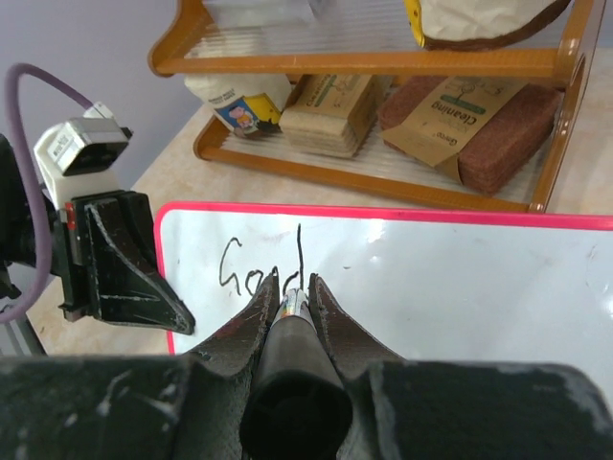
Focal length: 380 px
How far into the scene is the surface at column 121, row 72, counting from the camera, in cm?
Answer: 64.9 cm.
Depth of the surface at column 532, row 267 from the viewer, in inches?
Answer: About 6.5 in from the camera.
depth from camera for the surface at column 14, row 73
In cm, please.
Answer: Somewhere near 23.6 cm.
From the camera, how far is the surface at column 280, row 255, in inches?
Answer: About 9.4 in.
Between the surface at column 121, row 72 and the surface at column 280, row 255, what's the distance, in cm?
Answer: It's about 59.1 cm.
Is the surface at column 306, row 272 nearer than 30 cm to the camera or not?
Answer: Yep.
